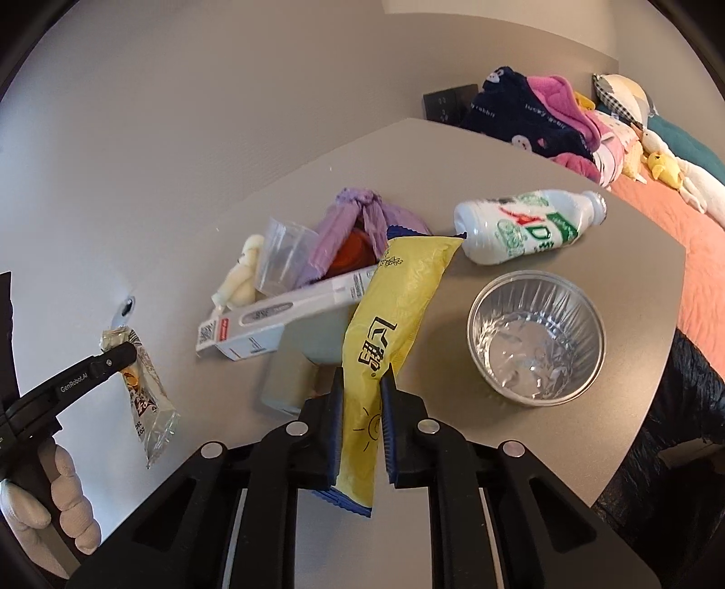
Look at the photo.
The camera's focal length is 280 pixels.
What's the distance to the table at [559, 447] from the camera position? 0.114 metres
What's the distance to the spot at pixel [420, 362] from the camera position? 0.169 metres
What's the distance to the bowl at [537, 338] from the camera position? 0.155 metres
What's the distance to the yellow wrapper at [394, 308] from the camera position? 0.119 metres
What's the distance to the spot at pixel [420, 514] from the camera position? 0.116 metres
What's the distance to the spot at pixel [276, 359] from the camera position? 0.162 metres
